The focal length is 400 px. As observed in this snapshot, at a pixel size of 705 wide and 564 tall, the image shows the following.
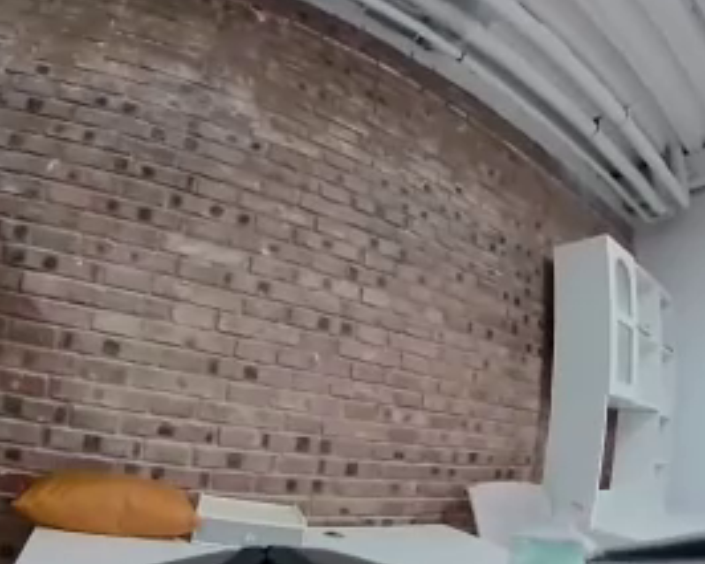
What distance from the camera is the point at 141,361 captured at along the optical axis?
86.5cm

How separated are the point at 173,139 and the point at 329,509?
1165mm

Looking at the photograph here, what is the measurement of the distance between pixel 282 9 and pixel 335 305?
1.139 metres

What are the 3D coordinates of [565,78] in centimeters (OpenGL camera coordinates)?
(100.7, 96.6, -179.7)

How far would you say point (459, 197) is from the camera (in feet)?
5.522

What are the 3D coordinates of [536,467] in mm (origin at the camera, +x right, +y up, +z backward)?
(863, -800, -1667)

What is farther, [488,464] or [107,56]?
[488,464]

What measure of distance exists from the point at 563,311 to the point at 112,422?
6.006ft

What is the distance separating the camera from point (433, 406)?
136.4 centimetres

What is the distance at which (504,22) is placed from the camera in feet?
5.150

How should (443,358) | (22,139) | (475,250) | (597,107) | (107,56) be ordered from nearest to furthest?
(22,139)
(107,56)
(443,358)
(475,250)
(597,107)

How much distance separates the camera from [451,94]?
73.01 inches

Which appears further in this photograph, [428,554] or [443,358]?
[443,358]

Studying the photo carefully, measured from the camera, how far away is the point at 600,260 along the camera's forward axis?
1.721 meters

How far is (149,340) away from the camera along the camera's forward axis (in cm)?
88.8

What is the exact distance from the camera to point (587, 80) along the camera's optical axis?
1734mm

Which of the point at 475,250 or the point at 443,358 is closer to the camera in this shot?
the point at 443,358

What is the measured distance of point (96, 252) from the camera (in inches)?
33.98

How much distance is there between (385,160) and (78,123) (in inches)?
39.62

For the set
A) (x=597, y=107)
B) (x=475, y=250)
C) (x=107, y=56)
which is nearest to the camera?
(x=107, y=56)

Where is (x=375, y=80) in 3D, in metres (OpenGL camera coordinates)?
(0.105, 0.793, -1.570)

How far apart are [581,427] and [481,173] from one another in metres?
1.151

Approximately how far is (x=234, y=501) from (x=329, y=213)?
893mm
